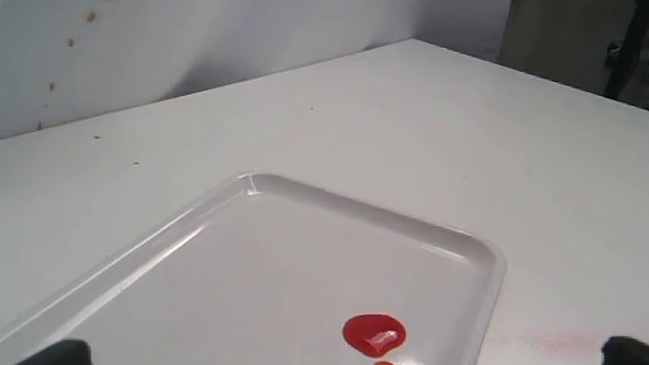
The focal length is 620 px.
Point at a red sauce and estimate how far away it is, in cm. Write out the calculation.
Location: (374, 335)
Endpoints: (344, 335), (405, 335)
Size in the image = 405 − 344 = 61 px
Real size ≈ 3.4 cm
Depth = focal length × real size ÷ size in the image = 620 × 3.4 ÷ 61 = 34.6 cm
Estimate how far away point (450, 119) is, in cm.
64.2
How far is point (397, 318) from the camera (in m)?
0.341
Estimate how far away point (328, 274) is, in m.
0.367
